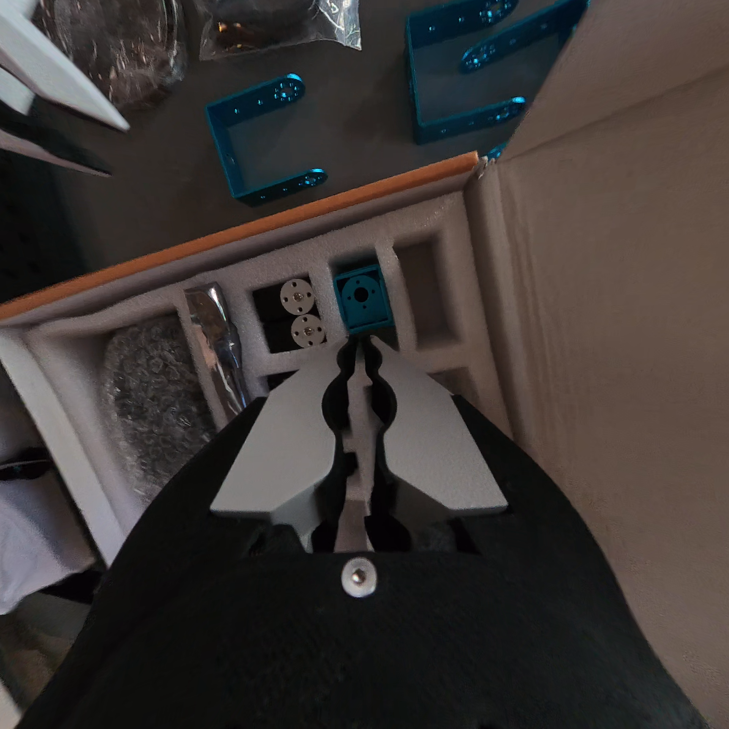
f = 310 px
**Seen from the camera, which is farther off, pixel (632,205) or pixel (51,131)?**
Pixel (51,131).

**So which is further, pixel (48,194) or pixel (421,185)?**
Pixel (48,194).

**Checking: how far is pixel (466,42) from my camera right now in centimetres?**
19.0 cm.

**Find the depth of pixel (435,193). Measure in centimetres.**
14.9 cm.

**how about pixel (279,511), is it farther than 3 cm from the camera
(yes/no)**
Yes.

